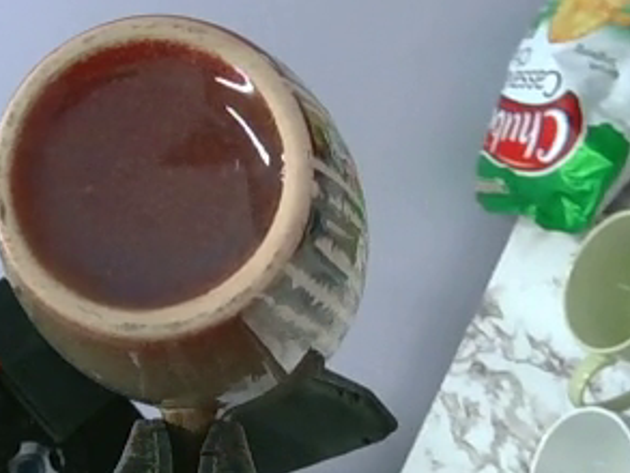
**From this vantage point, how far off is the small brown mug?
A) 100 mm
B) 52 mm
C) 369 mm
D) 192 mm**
A

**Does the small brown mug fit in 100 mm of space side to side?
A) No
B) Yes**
B

